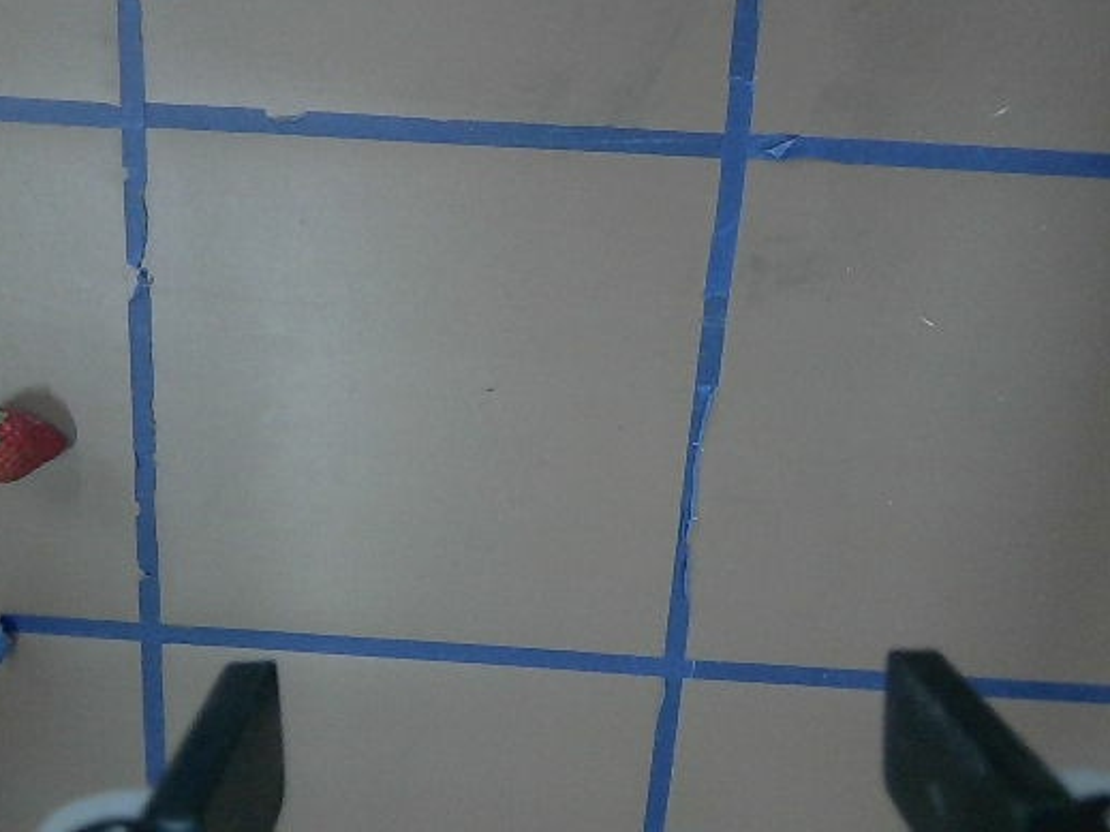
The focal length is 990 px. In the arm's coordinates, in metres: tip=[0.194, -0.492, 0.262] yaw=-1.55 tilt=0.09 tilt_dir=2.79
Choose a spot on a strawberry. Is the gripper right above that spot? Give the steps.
Strawberry: pixel (7, 441)
Where the gripper would land: (556, 343)
Offset right in the image ≈ -0.226 m
Offset up in the image ≈ -0.032 m
Image right, in the arm's axes = (cos(yaw), sin(yaw)) = (cos(-1.55), sin(-1.55)) = (0.021, -1.000)
Image up, in the arm's axes = (-sin(yaw), cos(yaw)) = (1.000, 0.021)
Move = offset right · image right + offset up · image up = -0.226 · (0.021, -1.000) + (-0.032) · (1.000, 0.021) = (-0.037, 0.225) m
Target = tip + move = (0.194, -0.492) + (-0.037, 0.225) = (0.157, -0.267) m
Distance to move = √((-0.037)² + 0.225²) = 0.228 m
Lined up (within 0.02 m)? 0.228 ≥ 0.02, so no
